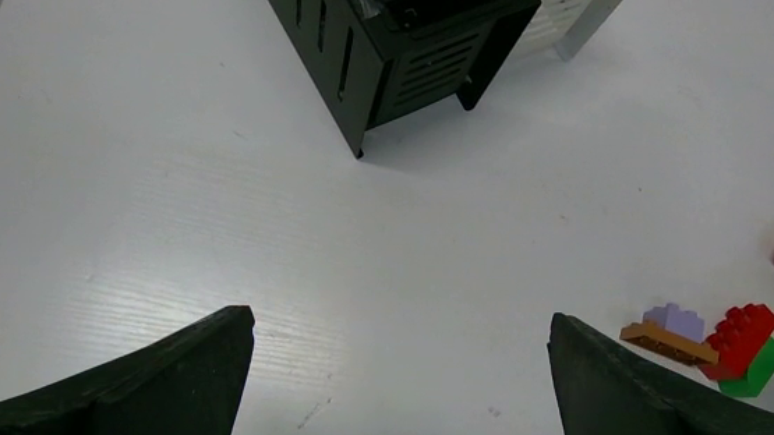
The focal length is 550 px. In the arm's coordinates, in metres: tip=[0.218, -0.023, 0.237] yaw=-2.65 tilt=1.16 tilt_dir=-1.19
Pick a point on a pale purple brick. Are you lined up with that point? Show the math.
Pale purple brick: pixel (675, 319)
Going straight down, the gripper lands at: (329, 374)
Gap right in the image ≈ 0.248 m
Gap up in the image ≈ 0.043 m
Image right, in the arm's axes = (cos(yaw), sin(yaw)) = (cos(-2.65), sin(-2.65)) = (-0.882, -0.472)
Image up, in the arm's axes = (-sin(yaw), cos(yaw)) = (0.472, -0.882)
Move = gap right * image right + gap up * image up = 0.248 * (-0.882, -0.472) + 0.043 * (0.472, -0.882) = (-0.198, -0.155) m
Goal = tip + move = (0.218, -0.023) + (-0.198, -0.155) = (0.020, -0.178) m
Length of the move = sqrt((-0.198)^2 + (-0.155)^2) = 0.251 m
Lined up (within 0.02 m)? 0.251 >= 0.02, so no
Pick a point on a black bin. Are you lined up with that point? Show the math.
Black bin: pixel (368, 36)
Going straight down, the gripper lands at: (329, 374)
Gap right in the image ≈ 0.001 m
Gap up in the image ≈ 0.165 m
Image right, in the arm's axes = (cos(yaw), sin(yaw)) = (cos(-2.65), sin(-2.65)) = (-0.882, -0.472)
Image up, in the arm's axes = (-sin(yaw), cos(yaw)) = (0.472, -0.882)
Move = gap right * image right + gap up * image up = 0.001 * (-0.882, -0.472) + 0.165 * (0.472, -0.882) = (0.077, -0.146) m
Goal = tip + move = (0.218, -0.023) + (0.077, -0.146) = (0.295, -0.169) m
Length of the move = sqrt(0.077^2 + (-0.146)^2) = 0.165 m
Lined up (within 0.02 m)? 0.165 >= 0.02, so no
